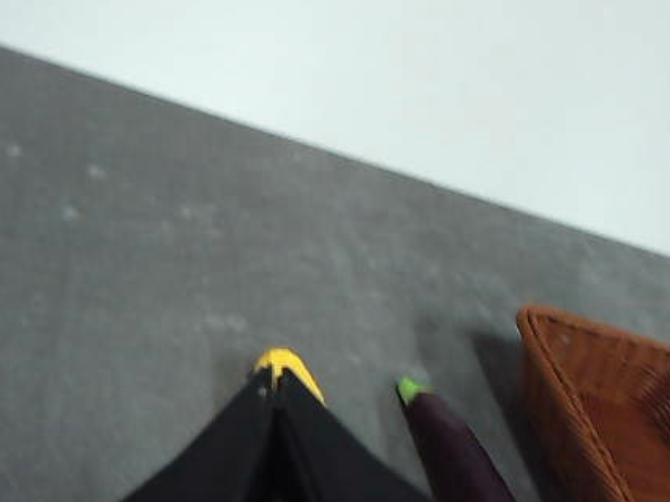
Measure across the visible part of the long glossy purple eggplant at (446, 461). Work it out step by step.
Physical size ≈ 3.9 cm
Endpoints: (427, 474), (478, 442)
Apparent size = √((478 − 427)² + (474 − 442)²) = 60 px
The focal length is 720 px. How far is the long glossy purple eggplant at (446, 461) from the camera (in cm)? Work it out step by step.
Depth = focal length × physical size ÷ apparent size = 720 × 3.9 ÷ 60 = 46.8 cm
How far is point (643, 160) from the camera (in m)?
0.911
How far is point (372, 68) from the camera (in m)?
0.774
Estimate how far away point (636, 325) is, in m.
0.789
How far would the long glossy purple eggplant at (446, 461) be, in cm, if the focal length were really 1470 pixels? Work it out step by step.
Depth = focal length × physical size ÷ apparent size = 1470 × 3.9 ÷ 60 = 95.5 cm
